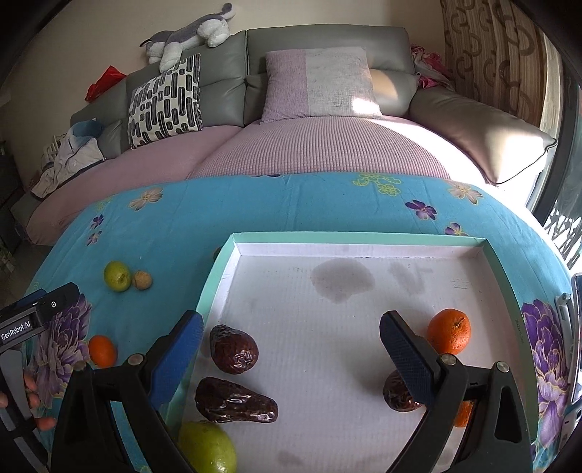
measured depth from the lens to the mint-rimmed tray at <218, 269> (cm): 19.8
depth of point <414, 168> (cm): 38.0
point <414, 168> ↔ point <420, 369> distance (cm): 43.1
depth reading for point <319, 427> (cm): 11.8
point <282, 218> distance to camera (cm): 28.1
